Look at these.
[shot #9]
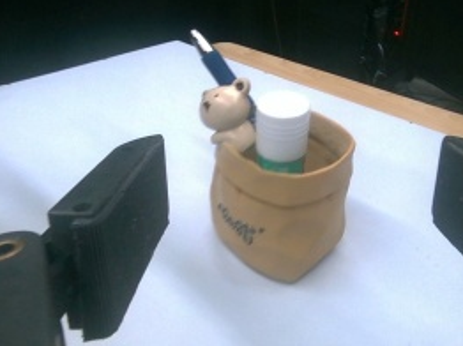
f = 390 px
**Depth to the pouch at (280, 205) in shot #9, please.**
19.0 centimeters

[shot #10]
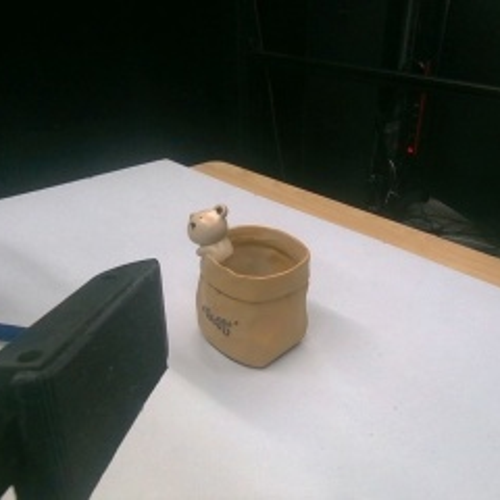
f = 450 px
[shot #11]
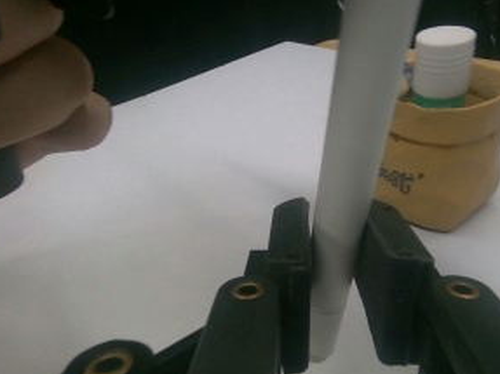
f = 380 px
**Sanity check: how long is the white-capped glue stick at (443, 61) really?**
3.6 centimeters

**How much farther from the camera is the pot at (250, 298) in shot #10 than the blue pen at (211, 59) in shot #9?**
7.1 centimeters

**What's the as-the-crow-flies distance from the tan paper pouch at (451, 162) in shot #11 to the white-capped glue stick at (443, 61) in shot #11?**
5.0 centimeters

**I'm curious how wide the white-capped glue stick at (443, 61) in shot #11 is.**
2.4 centimeters

